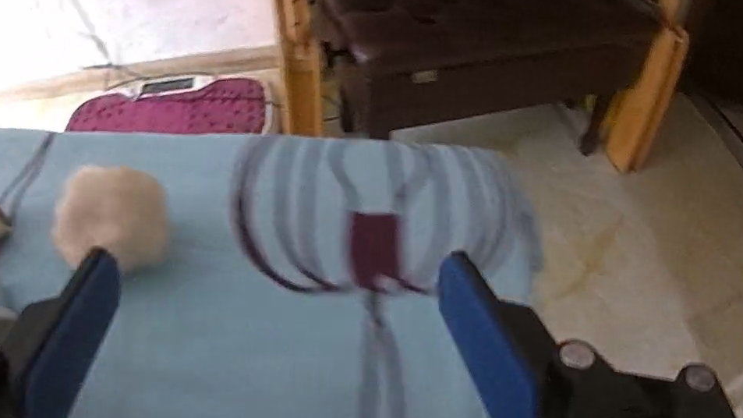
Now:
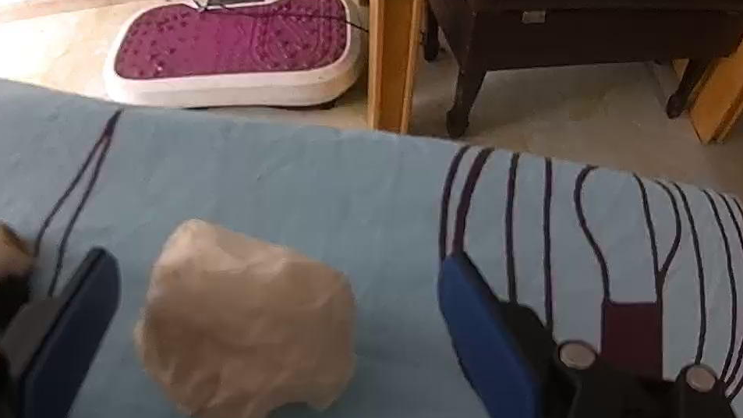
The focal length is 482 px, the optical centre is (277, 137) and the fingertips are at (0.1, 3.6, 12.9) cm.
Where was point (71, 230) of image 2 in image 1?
[20, 204]
